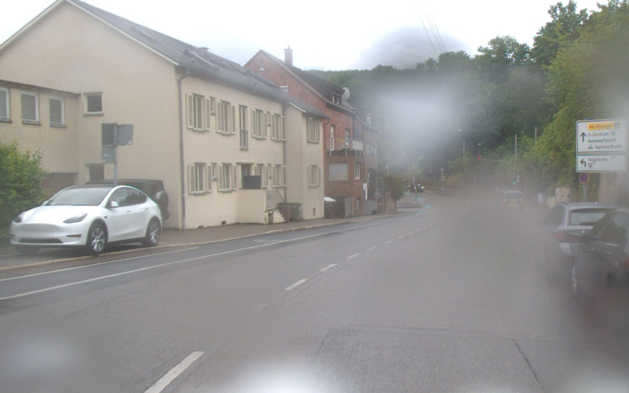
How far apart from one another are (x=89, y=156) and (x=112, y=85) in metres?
3.00

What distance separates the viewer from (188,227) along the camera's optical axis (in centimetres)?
2836

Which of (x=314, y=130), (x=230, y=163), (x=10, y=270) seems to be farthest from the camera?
(x=314, y=130)

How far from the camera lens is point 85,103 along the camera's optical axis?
28751mm

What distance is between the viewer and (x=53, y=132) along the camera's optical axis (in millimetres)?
27252

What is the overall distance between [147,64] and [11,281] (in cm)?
1752

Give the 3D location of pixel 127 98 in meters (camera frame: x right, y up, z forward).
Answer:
(-7.76, 3.87, 28.19)

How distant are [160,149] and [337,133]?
2793cm

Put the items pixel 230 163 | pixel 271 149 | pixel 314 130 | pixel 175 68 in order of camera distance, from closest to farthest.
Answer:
pixel 175 68 < pixel 230 163 < pixel 271 149 < pixel 314 130

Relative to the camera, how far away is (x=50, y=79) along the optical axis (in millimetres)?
29104

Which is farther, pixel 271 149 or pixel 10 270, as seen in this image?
pixel 271 149

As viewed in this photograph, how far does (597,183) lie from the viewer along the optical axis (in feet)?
112

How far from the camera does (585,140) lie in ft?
85.3

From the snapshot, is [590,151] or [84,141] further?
[84,141]

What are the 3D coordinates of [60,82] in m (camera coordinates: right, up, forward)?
(-10.77, 4.62, 29.00)

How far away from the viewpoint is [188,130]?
93.6 ft

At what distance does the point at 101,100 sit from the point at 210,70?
501 centimetres

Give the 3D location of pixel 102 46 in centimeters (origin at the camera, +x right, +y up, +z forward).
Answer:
(-883, 596, 2838)

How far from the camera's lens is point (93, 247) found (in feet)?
51.0

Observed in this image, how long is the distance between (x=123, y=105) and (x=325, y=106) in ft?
80.7

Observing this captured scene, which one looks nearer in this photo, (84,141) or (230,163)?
(84,141)

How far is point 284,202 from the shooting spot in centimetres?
3662

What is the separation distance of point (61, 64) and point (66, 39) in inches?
38.8
